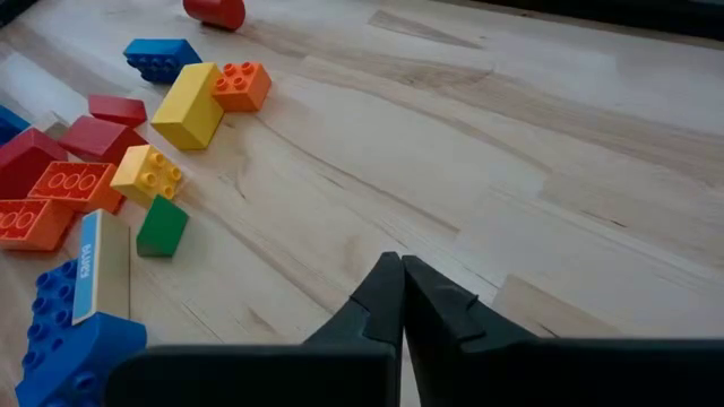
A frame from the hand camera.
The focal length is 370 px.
Operator: At what distance from the camera does the green block appear? In centimeters, please. Use a full sentence.
Robot: As far as I can tell, the green block is 22.7 cm from the camera.
Operator: What width must the gripper clear to close on the green block? In centimeters, please. Use a full sentence.
Robot: The green block has a width of 2.3 cm.
Operator: What's the biggest dimension of the green block? In centimeters, please. Use a full sentence.
Robot: The span of the green block along its longest direction is 3.6 cm.
Operator: In terms of depth, which comes first from the camera: the yellow studded brick near (148,171) or the blue brick near (68,328)? Use a full sentence.
Robot: In the comparison between the yellow studded brick near (148,171) and the blue brick near (68,328), the closer to the camera is the blue brick.
